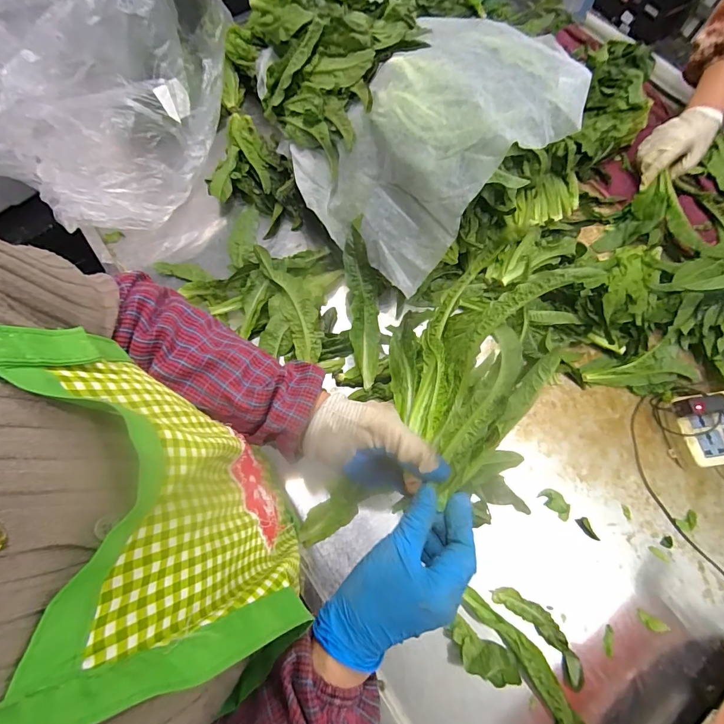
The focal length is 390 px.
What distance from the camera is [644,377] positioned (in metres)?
0.582

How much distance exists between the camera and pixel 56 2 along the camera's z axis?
527 millimetres

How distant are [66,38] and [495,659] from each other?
970mm

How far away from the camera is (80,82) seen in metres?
0.567

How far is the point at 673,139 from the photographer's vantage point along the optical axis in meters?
0.654

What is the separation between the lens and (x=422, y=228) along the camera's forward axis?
0.521 meters

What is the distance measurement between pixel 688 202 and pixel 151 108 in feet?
3.028

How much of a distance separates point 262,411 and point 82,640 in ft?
0.631

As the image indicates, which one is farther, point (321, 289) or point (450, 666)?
point (321, 289)

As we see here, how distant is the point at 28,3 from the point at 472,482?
871 mm

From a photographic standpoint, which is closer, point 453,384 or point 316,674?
point 316,674

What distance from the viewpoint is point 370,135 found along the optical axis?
0.521 metres

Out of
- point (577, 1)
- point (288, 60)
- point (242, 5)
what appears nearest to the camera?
point (288, 60)

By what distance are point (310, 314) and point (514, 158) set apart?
35.0 centimetres

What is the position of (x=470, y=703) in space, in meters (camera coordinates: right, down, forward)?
(0.126, 0.397, 0.444)

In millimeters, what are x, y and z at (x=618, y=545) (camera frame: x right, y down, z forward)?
(343, 245, 513)

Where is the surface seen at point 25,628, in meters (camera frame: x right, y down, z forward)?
(-0.130, 0.103, 0.149)

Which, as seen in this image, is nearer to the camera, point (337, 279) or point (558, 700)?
point (558, 700)

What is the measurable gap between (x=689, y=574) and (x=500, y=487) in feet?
0.885

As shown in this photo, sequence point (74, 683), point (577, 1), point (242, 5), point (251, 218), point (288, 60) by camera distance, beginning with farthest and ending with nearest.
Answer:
point (577, 1) > point (242, 5) > point (251, 218) > point (288, 60) > point (74, 683)

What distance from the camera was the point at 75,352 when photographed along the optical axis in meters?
0.214

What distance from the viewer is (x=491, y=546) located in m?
0.510

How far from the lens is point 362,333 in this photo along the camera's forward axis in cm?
55.5
